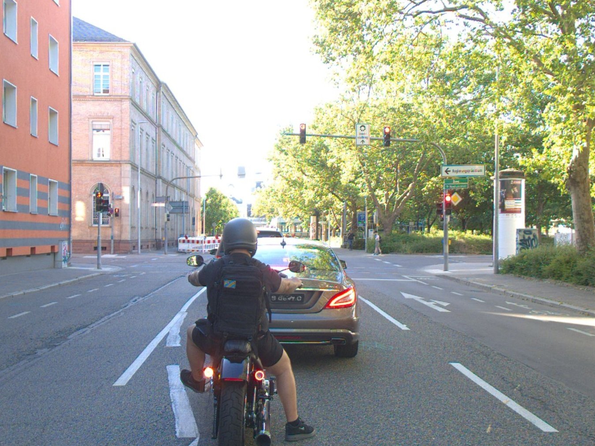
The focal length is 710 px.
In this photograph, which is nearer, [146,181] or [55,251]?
[55,251]

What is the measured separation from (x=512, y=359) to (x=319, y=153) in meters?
63.1

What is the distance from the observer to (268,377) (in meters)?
4.59

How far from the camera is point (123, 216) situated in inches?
1878

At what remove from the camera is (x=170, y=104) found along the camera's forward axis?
6699 centimetres

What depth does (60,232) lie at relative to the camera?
96.8 feet

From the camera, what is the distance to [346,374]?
25.4 feet

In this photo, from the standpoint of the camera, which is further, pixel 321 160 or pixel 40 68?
pixel 321 160

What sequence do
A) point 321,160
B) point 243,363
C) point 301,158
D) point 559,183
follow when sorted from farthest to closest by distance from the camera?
point 301,158 → point 321,160 → point 559,183 → point 243,363

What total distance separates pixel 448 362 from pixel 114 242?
41398 millimetres

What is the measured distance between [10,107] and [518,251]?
19236 millimetres

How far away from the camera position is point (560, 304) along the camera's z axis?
16768mm

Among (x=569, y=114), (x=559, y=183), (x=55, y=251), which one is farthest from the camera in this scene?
(x=55, y=251)

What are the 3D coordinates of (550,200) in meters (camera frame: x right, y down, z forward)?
(20.29, -1.73, 57.79)

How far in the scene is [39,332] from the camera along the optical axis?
1117cm

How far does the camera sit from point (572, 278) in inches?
819

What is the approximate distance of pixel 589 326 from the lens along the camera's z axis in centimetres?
1260

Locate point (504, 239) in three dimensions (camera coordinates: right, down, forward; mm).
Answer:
(9371, 725, 32519)

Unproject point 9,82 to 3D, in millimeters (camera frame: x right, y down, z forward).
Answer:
(-9587, -4468, 23456)

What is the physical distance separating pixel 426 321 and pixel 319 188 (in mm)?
60175

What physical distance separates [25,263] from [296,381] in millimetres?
22476

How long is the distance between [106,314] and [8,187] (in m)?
12.4
